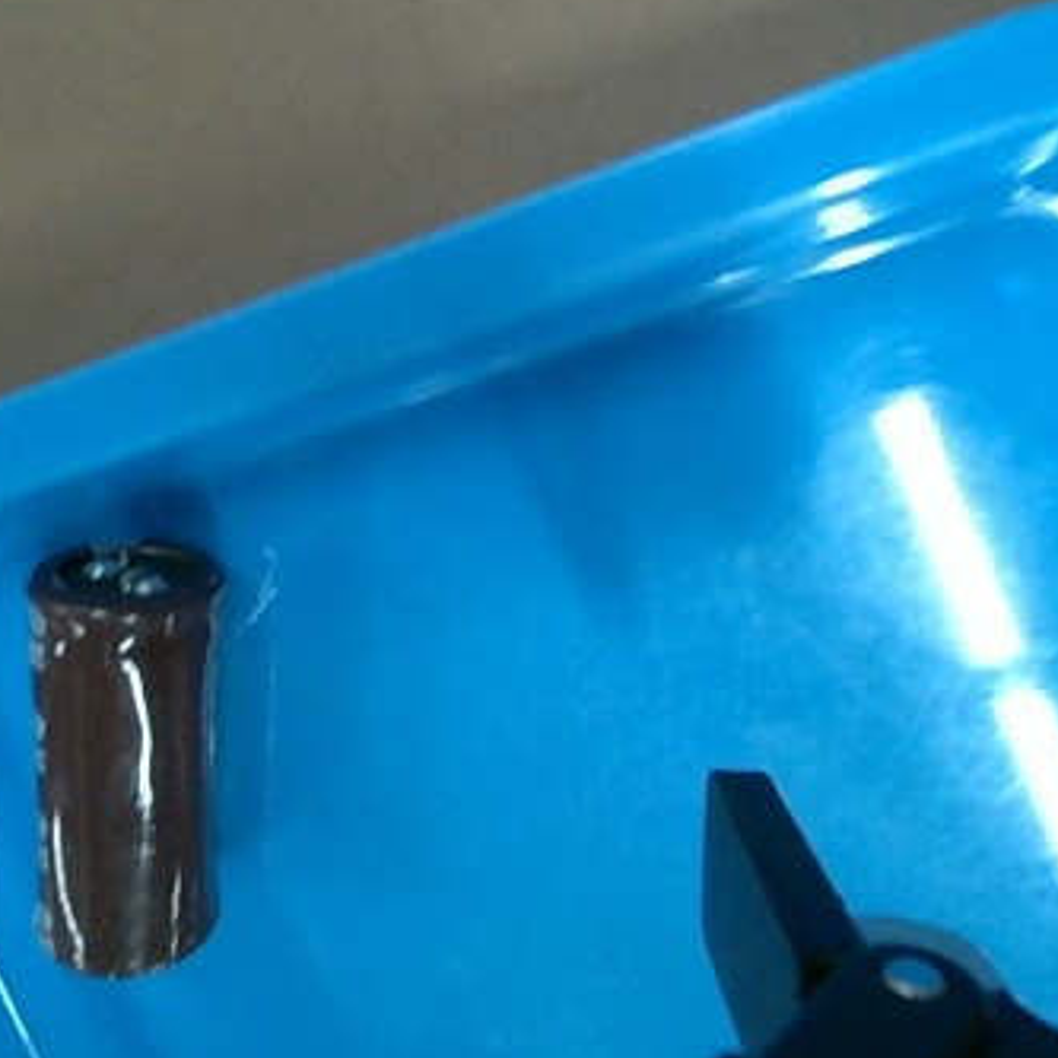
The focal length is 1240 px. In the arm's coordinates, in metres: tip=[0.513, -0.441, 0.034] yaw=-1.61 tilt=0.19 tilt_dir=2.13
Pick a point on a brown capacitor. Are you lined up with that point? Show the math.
Brown capacitor: pixel (125, 757)
Going straight down, the gripper lands at: (391, 710)
Gap right in the image ≈ -0.035 m
Gap up in the image ≈ 0.003 m
Image right, in the arm's axes = (cos(yaw), sin(yaw)) = (cos(-1.61), sin(-1.61)) = (-0.039, -0.999)
Image up, in the arm's axes = (-sin(yaw), cos(yaw)) = (0.999, -0.039)
Move = gap right · image right + gap up · image up = -0.035 · (-0.039, -0.999) + 0.003 · (0.999, -0.039) = (0.004, 0.035) m
Target = tip + move = (0.513, -0.441) + (0.004, 0.035) = (0.517, -0.406) m
Length of the move = √(0.004² + 0.035²) = 0.035 m
Lined up (within 0.02 m)? 0.035 ≥ 0.02, so no
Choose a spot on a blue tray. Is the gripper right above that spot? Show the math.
Blue tray: pixel (347, 281)
Going straight down, the gripper lands at: (391, 710)
Gap right in the image ≈ 0.002 m
Gap up in the image ≈ 0.074 m
Image right, in the arm's axes = (cos(yaw), sin(yaw)) = (cos(-1.61), sin(-1.61)) = (-0.039, -0.999)
Image up, in the arm's axes = (-sin(yaw), cos(yaw)) = (0.999, -0.039)
Move = gap right · image right + gap up · image up = 0.002 · (-0.039, -0.999) + 0.074 · (0.999, -0.039) = (0.074, -0.005) m
Target = tip + move = (0.513, -0.441) + (0.074, -0.005) = (0.587, -0.446) m
Length of the move = √(0.074² + (-0.005)²) = 0.074 m
Lined up (within 0.02 m)? 0.074 ≥ 0.02, so no
